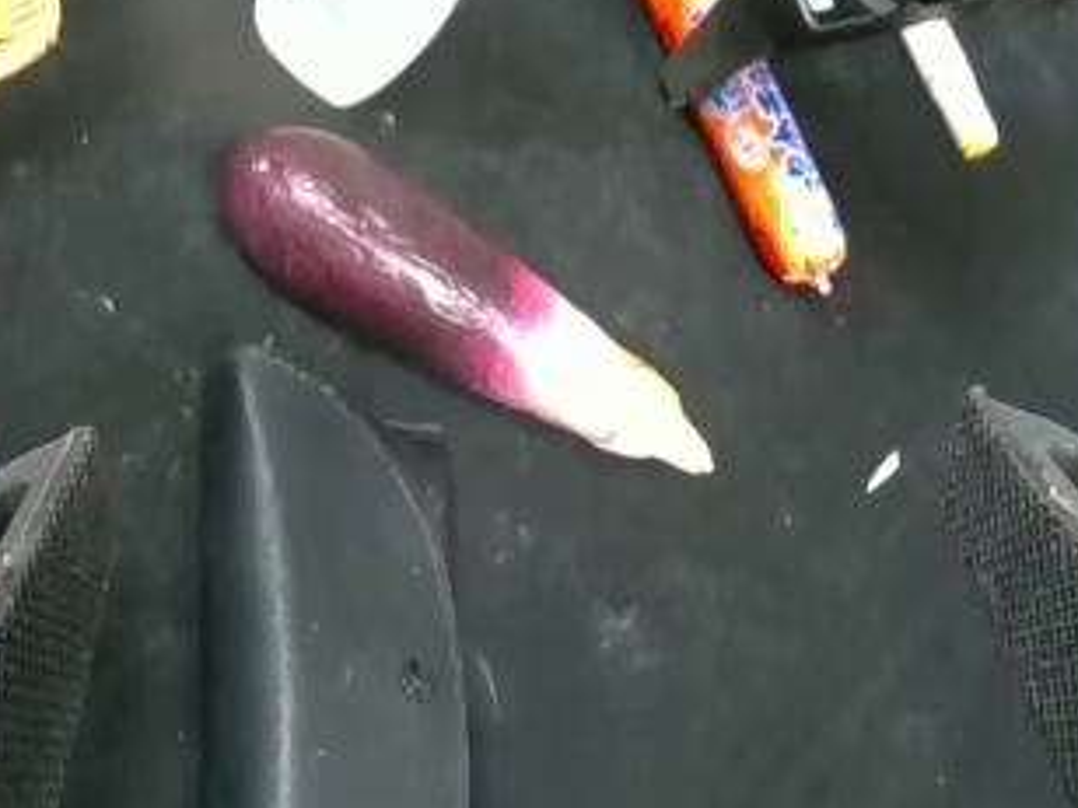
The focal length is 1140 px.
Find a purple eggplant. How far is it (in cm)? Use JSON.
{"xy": [362, 246], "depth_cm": 31.8}
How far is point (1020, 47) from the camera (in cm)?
51.0
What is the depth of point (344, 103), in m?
0.37
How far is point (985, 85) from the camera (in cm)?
49.1
